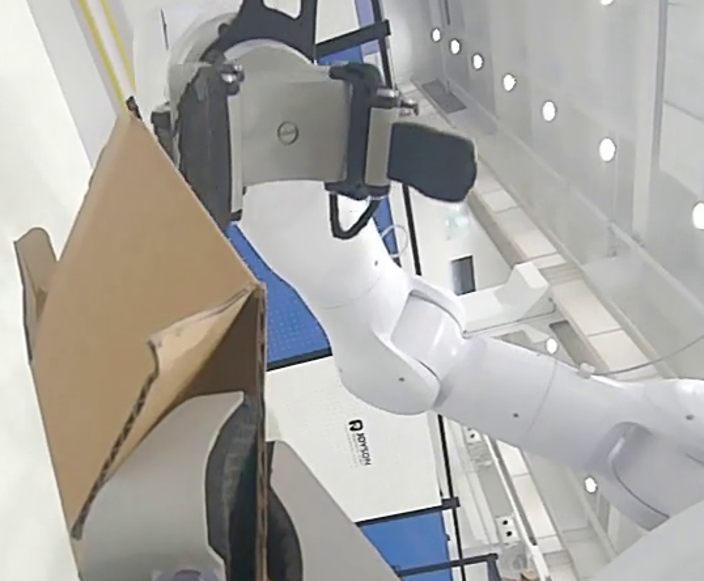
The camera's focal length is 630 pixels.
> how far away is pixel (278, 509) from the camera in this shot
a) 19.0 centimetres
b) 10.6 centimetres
b) 10.6 centimetres
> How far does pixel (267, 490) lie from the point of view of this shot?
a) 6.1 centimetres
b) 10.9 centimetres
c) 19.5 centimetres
b) 10.9 centimetres
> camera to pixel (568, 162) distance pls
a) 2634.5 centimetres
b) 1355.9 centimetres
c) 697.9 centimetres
c) 697.9 centimetres
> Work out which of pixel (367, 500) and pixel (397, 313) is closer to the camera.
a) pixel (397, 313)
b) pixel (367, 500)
a) pixel (397, 313)
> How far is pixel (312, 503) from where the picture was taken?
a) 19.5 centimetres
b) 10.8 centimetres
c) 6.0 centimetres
b) 10.8 centimetres
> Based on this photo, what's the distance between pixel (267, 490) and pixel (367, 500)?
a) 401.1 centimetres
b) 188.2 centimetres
a) 401.1 centimetres
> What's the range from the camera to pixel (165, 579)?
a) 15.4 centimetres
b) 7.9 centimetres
b) 7.9 centimetres
